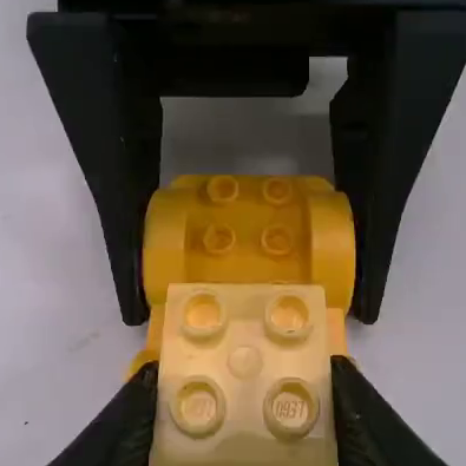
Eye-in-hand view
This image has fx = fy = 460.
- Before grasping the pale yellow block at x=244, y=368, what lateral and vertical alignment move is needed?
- Left 0.0 cm; up 1.2 cm.
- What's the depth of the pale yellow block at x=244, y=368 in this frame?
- 8.3 cm.
